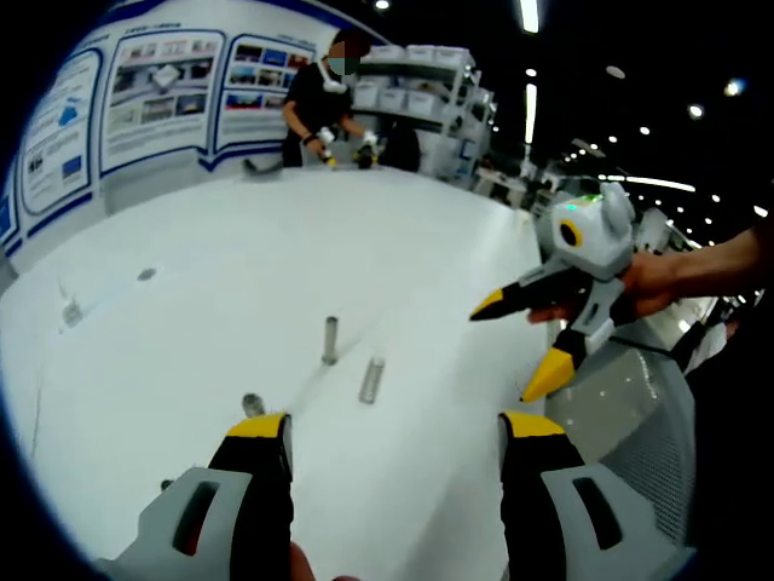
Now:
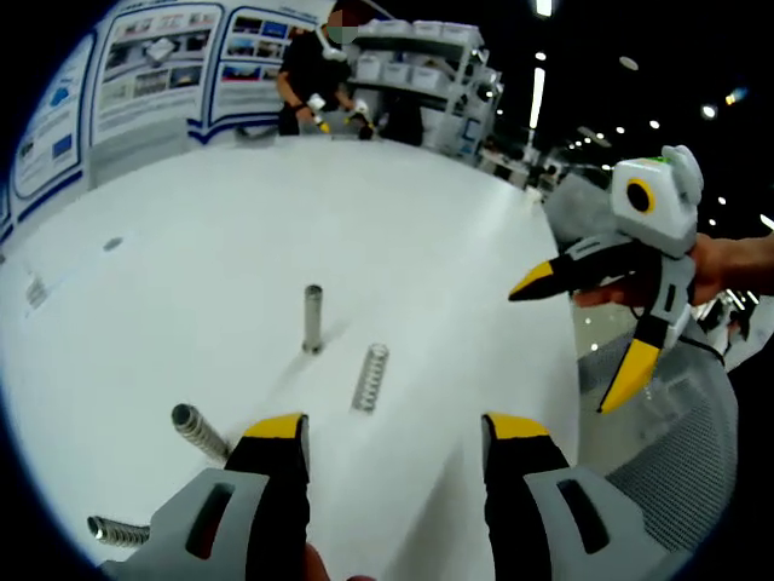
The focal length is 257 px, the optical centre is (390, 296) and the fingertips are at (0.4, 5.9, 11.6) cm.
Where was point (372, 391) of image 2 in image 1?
[373, 391]
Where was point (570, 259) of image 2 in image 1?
[518, 286]
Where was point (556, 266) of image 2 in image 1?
[506, 293]
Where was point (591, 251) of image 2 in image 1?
[537, 278]
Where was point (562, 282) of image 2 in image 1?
[513, 305]
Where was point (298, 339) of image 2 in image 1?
[317, 354]
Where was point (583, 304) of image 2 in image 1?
[534, 320]
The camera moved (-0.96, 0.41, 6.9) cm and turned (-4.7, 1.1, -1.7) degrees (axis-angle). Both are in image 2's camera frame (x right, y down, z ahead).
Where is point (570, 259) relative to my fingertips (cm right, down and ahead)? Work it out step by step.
Match in image 1: (518, 286)
Lens distortion: too large to triangulate
Estimated depth ≈ 18.0 cm
Right of the camera ≈ 15.4 cm
Down from the camera ≈ -3.1 cm
From the fingertips = (right, down, depth) − fingertips = (15.4, -3.1, 18.0) − (0.4, 5.9, 11.6) = (15.0, -9.0, 6.4) cm
Between the fingers? no
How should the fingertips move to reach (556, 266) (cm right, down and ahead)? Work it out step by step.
Match in image 1: (506, 293)
Lens distortion: too large to triangulate
Estimated depth ≈ 18.7 cm
Right of the camera ≈ 14.3 cm
Down from the camera ≈ -2.5 cm
From the fingertips = (right, down, depth) − fingertips = (14.3, -2.5, 18.7) − (0.4, 5.9, 11.6) = (13.9, -8.4, 7.1) cm
Between the fingers? no
